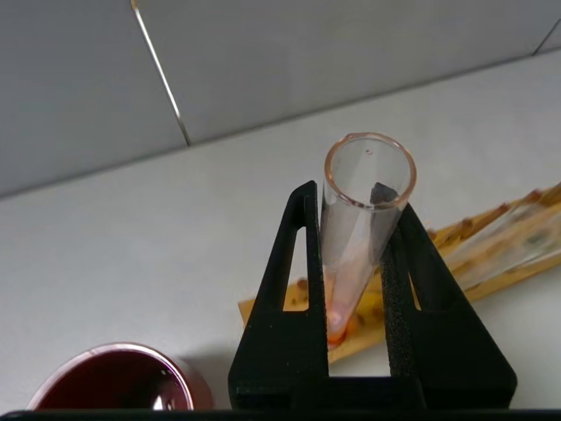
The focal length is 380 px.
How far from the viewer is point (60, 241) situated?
0.33 metres

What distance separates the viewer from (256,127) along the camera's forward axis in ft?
1.22

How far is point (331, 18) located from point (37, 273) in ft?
1.01

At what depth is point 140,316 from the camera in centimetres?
30.1

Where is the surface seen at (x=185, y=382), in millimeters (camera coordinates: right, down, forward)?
(-49, 90, 202)

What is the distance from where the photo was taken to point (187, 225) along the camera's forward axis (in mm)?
332

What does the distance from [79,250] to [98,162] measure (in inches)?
3.06

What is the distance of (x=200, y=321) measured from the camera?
0.979 ft

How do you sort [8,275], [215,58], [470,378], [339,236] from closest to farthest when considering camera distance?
[470,378]
[339,236]
[215,58]
[8,275]

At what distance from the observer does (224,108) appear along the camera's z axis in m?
0.34

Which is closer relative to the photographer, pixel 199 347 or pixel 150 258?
pixel 199 347

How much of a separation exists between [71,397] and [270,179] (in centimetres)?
21.5

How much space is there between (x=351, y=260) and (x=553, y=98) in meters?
0.41

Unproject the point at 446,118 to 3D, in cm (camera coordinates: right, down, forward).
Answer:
(17.3, -9.5, 37.6)

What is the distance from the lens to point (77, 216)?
339mm

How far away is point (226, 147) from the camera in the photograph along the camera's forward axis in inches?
14.38

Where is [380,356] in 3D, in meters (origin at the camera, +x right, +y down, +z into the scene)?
(0.077, 0.112, 0.283)

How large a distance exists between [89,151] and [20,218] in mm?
83

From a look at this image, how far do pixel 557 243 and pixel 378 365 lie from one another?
0.500 ft

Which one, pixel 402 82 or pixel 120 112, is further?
pixel 402 82

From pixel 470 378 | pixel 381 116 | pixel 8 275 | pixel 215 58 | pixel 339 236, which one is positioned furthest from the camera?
pixel 381 116

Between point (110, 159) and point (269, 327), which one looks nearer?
point (269, 327)

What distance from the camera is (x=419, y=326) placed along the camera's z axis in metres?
0.07
